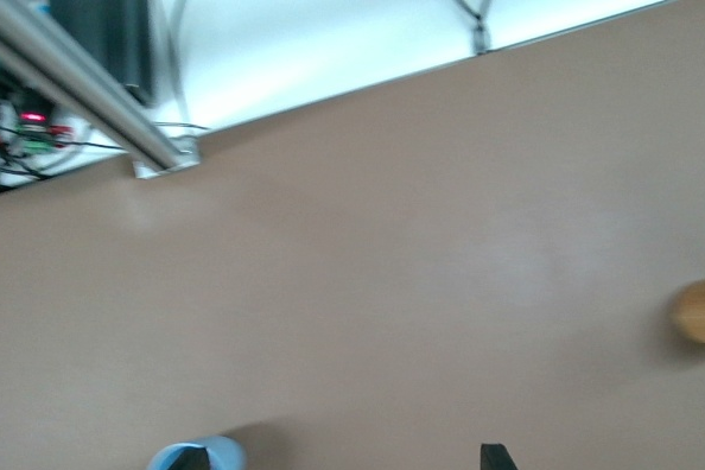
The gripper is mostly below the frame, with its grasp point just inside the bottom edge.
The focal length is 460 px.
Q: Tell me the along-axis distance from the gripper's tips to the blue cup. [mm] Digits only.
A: 319
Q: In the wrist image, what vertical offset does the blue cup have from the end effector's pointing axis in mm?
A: 173 down
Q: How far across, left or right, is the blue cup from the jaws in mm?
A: 148 left
